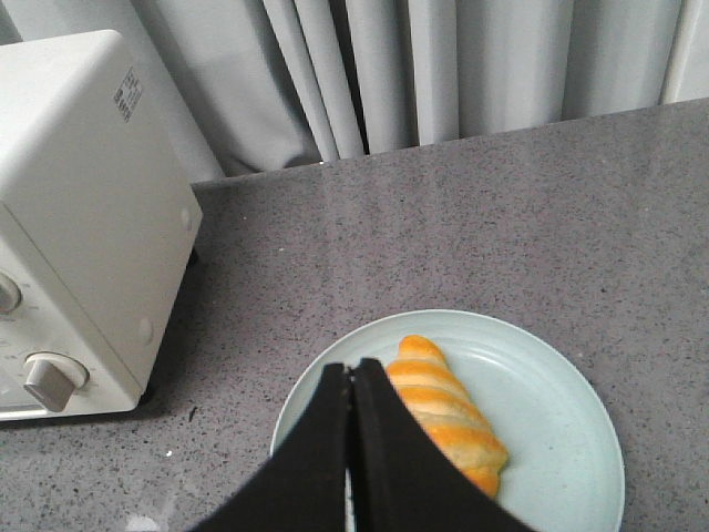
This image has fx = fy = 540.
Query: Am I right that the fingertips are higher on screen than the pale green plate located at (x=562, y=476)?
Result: Yes.
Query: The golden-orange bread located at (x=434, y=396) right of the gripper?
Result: yes
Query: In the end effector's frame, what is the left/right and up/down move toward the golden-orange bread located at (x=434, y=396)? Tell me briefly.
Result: Move 1.8 inches to the right and 4.5 inches down.
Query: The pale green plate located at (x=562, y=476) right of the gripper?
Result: yes
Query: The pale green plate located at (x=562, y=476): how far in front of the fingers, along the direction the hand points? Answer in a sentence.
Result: The approach-axis offset between the TCP and the pale green plate located at (x=562, y=476) is 5.8 inches.
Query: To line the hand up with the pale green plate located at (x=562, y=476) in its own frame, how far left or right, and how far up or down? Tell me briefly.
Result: You'd move 4.6 inches to the right and 6.2 inches down.
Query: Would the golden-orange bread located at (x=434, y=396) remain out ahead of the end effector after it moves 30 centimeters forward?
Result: no
